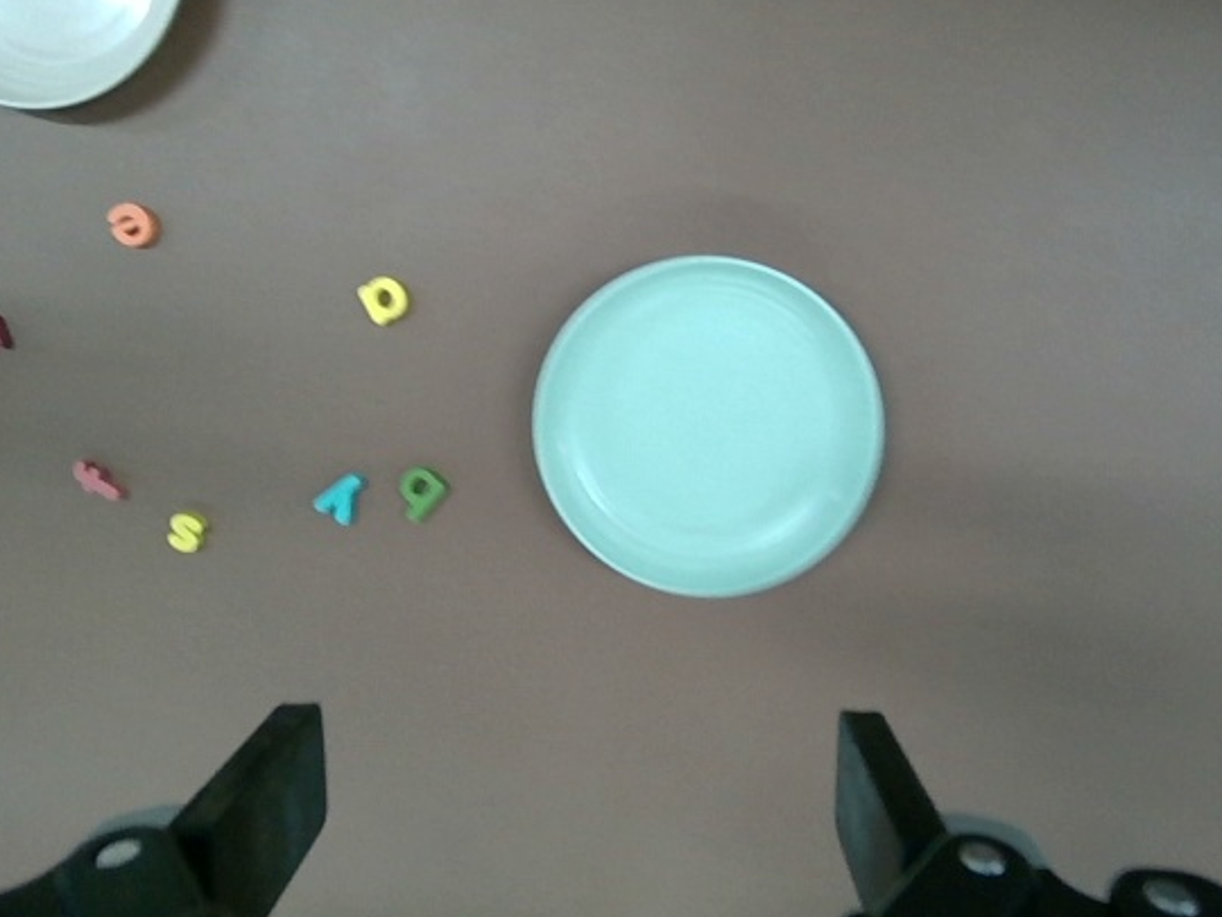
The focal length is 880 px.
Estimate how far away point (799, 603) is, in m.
0.544
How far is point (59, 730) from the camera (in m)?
0.605
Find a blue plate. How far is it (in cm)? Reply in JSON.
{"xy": [709, 397], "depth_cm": 52.2}
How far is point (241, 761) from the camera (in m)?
0.128
